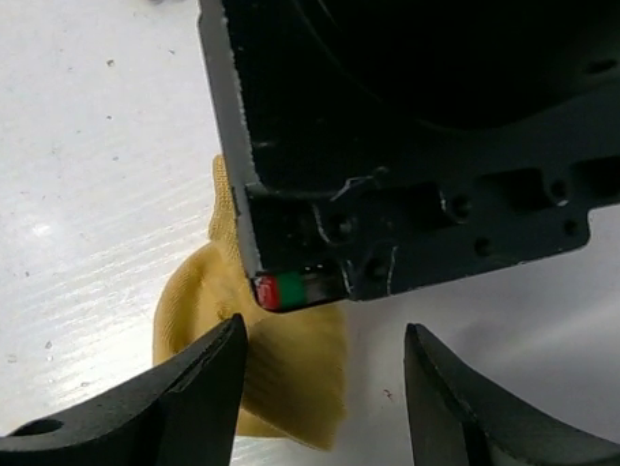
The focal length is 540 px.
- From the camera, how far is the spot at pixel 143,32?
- Somewhere near 221 mm.
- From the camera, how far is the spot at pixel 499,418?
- Somewhere near 78 mm.
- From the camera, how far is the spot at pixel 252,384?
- Somewhere near 156 mm.
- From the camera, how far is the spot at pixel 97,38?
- Somewhere near 223 mm.
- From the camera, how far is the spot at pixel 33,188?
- Somewhere near 212 mm.
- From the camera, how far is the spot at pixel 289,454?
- Somewhere near 175 mm.
